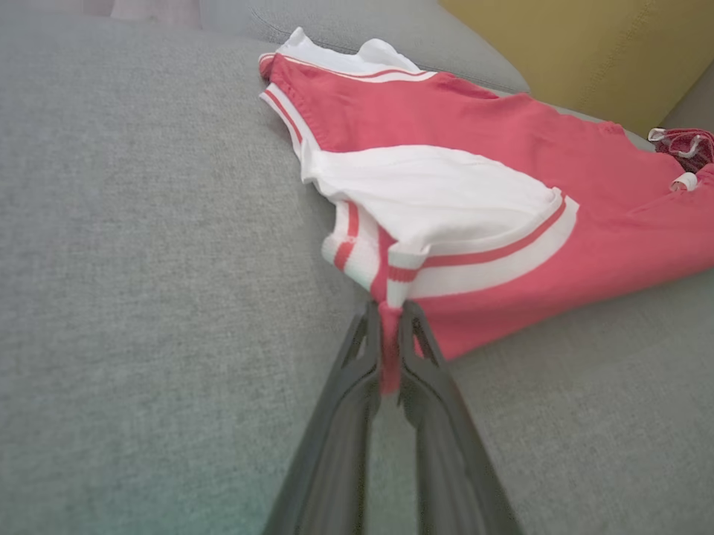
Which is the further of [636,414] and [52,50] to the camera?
[52,50]

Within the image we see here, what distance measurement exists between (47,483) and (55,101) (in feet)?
0.556

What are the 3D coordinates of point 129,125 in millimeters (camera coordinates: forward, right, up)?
(176, -105, 66)

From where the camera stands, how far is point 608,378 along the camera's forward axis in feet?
0.516

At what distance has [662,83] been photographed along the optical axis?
0.658 meters

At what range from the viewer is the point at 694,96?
0.708 meters

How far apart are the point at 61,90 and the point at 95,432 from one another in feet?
0.567

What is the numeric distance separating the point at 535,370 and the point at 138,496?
0.470ft

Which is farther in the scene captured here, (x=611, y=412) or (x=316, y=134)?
(x=316, y=134)

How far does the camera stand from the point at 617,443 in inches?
5.46

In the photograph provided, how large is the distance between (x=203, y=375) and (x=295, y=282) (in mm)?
46

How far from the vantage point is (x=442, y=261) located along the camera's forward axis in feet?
0.370

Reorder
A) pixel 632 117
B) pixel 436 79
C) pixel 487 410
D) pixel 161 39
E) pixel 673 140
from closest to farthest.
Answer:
1. pixel 487 410
2. pixel 161 39
3. pixel 436 79
4. pixel 673 140
5. pixel 632 117

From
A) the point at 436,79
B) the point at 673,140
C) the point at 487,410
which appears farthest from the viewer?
the point at 673,140

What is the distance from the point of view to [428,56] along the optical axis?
57.4 cm

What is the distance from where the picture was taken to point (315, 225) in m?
0.163

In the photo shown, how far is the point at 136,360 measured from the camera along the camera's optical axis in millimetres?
109

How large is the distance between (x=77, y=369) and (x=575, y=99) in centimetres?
84.5

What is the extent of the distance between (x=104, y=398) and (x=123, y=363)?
0.010 metres

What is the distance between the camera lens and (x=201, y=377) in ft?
0.363

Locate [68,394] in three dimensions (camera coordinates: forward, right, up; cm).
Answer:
(9.9, -7.7, -3.4)

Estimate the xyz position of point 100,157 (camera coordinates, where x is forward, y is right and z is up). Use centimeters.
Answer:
(15.8, -10.6, 4.6)

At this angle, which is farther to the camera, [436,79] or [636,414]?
[436,79]
